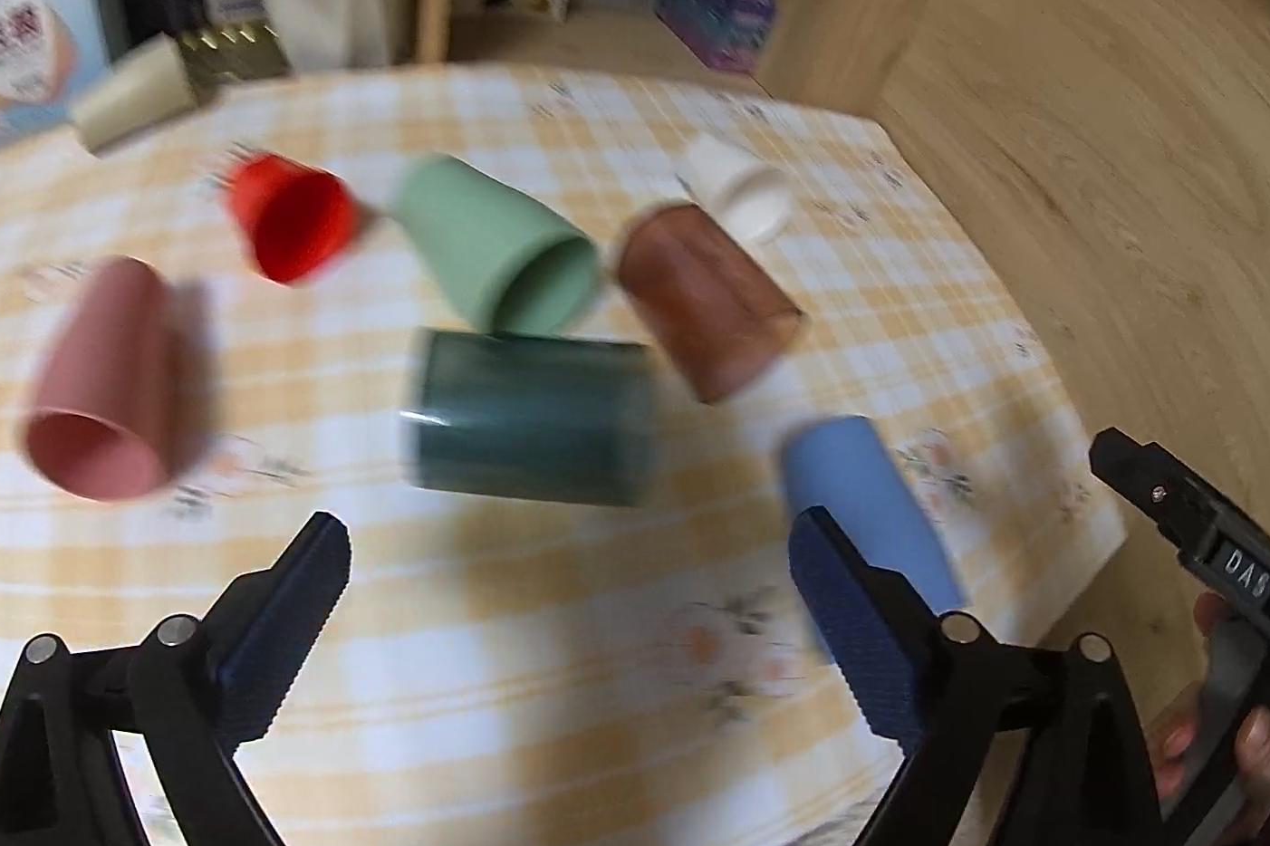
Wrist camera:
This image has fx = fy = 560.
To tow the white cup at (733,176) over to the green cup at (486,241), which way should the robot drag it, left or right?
Left.
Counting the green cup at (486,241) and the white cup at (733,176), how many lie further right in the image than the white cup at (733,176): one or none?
None.
